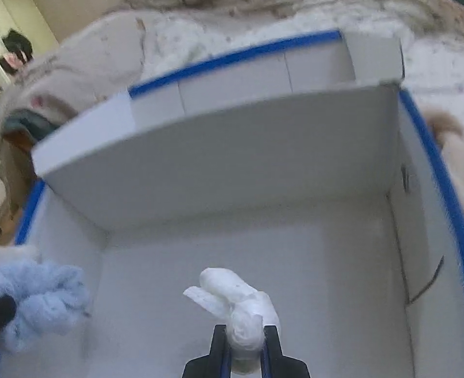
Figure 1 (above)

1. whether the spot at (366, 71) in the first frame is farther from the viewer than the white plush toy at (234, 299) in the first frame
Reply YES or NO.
YES.
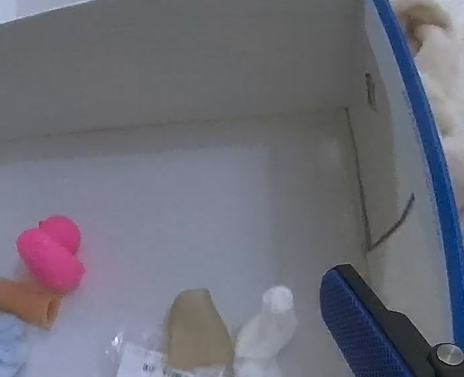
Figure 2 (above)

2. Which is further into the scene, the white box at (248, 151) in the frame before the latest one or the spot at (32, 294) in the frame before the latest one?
The white box at (248, 151) in the frame before the latest one.
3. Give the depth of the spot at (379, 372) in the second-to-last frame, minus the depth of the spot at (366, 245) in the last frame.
-79 millimetres.
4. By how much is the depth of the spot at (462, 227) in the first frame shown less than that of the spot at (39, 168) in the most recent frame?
199 millimetres.
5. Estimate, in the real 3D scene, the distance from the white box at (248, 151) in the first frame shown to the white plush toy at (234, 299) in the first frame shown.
Roughly 135 millimetres.
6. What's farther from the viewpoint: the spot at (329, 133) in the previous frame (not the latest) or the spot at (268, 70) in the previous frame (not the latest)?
The spot at (268, 70) in the previous frame (not the latest).
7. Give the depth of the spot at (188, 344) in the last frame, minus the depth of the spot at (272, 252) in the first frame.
-41 millimetres.
